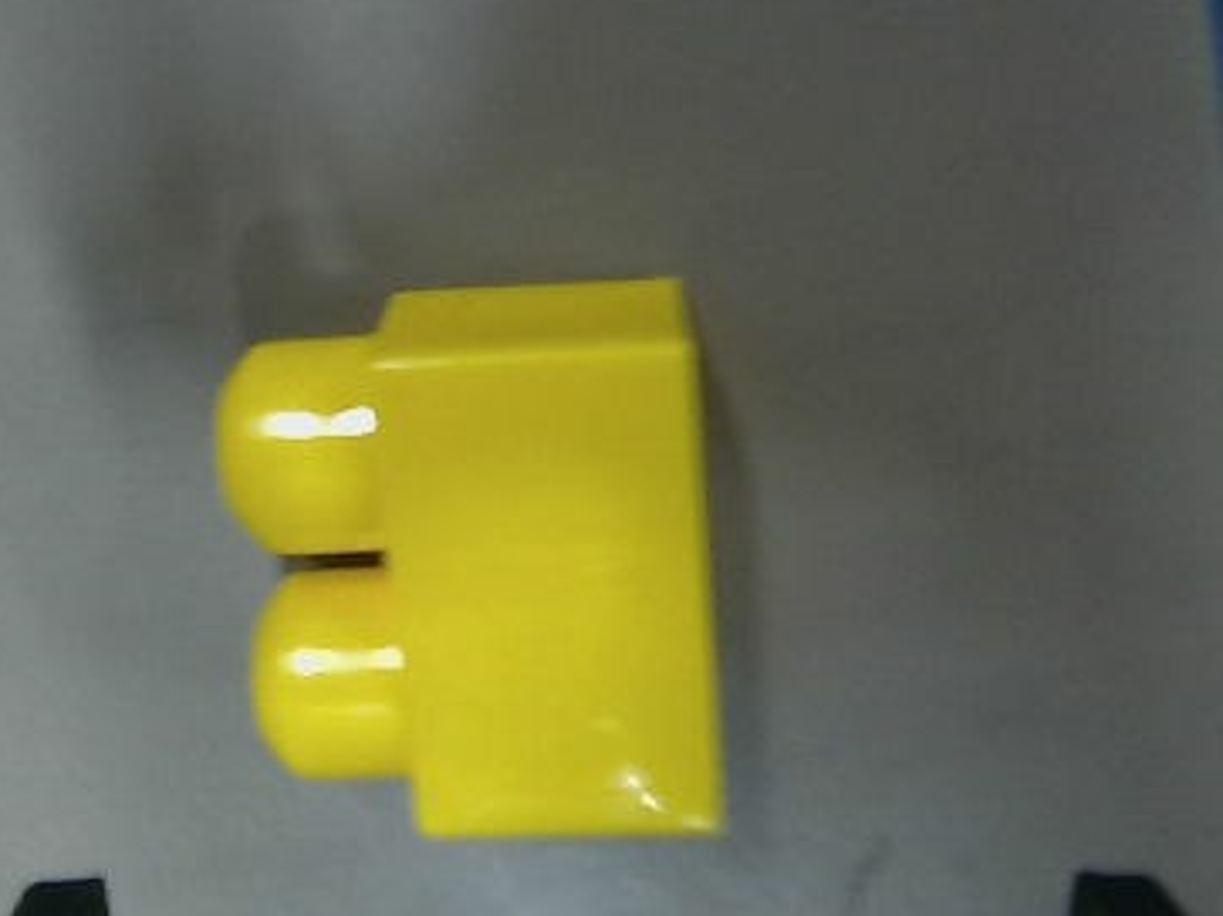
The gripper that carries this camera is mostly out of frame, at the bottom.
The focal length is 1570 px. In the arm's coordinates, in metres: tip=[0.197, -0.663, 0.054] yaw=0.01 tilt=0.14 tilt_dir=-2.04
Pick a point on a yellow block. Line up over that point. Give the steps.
Yellow block: pixel (508, 657)
Where the gripper would land: (595, 768)
Gap right in the image ≈ -0.010 m
Gap up in the image ≈ 0.013 m
Image right, in the arm's axes = (cos(yaw), sin(yaw)) = (cos(0.01), sin(0.01)) = (1.000, 0.010)
Image up, in the arm's axes = (-sin(yaw), cos(yaw)) = (-0.010, 1.000)
Move = gap right × image right + gap up × image up = -0.010 × (1.000, 0.010) + 0.013 × (-0.010, 1.000) = (-0.010, 0.013) m
Goal = tip + move = (0.197, -0.663) + (-0.010, 0.013) = (0.187, -0.650) m
Length of the move = √((-0.010)² + 0.013²) = 0.016 m
Already lined up (within 0.02 m)? 0.016 < 0.02, so yes
